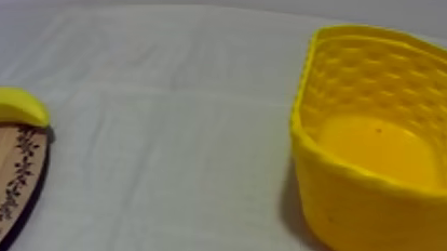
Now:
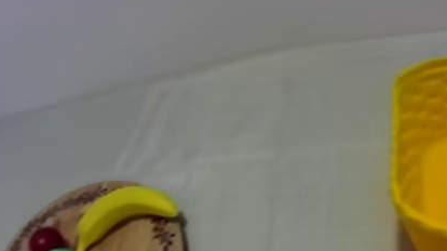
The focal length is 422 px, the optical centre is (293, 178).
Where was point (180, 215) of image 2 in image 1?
[51, 130]
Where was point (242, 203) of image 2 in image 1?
[119, 131]
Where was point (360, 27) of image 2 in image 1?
[285, 3]
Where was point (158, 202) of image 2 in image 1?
[30, 108]
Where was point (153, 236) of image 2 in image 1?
[16, 145]
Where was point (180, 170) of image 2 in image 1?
[64, 89]
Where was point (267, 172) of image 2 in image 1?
[153, 107]
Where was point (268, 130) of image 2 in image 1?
[165, 70]
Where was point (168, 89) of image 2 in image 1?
[76, 16]
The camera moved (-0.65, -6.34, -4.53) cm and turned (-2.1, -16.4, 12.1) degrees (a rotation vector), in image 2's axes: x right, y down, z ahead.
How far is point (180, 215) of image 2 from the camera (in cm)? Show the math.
Same point in image 1: (51, 130)
Lens distortion: too large to triangulate
Estimated depth ~ 46.5 cm
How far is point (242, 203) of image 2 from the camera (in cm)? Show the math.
Same point in image 1: (119, 131)
Lens distortion: too large to triangulate
Estimated depth ~ 46.0 cm
